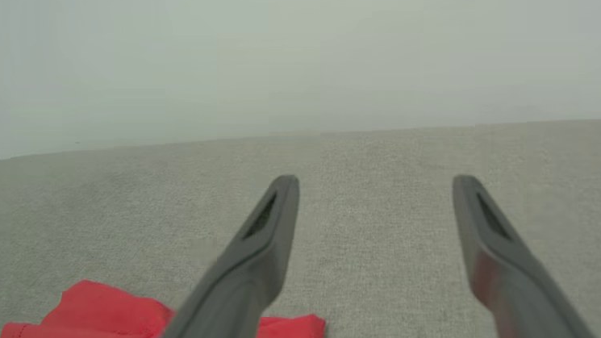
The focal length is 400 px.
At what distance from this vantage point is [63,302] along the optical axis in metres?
0.33

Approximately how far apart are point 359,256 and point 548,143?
261mm

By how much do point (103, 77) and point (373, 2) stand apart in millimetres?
500

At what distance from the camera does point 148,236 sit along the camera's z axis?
1.303 ft

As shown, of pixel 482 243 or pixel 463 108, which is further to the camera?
pixel 463 108

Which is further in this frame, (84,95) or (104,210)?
(84,95)

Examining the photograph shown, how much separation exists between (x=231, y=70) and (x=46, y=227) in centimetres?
36.3

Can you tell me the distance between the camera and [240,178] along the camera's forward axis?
454 mm

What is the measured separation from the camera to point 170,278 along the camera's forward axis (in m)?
0.34

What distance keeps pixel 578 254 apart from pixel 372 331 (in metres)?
0.17

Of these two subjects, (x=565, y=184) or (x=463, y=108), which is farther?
(x=463, y=108)

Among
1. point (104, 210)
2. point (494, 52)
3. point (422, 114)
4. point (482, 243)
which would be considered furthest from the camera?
point (422, 114)

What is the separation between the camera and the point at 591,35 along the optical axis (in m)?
0.51

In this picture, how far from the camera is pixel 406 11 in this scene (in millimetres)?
569

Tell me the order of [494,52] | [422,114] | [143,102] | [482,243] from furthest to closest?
[143,102] → [422,114] → [494,52] → [482,243]

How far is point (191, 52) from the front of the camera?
69.7 cm

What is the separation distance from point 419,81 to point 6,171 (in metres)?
0.63

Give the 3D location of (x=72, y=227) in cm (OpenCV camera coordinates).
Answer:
(-22.7, 5.8, 44.1)

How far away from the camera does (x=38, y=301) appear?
359 millimetres

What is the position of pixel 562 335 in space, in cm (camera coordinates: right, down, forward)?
(4.2, 2.7, 5.8)

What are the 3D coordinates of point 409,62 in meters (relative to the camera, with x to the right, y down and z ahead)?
(0.172, -0.170, 0.608)

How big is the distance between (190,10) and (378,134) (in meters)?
0.38

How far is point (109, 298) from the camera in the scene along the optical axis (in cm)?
31.7
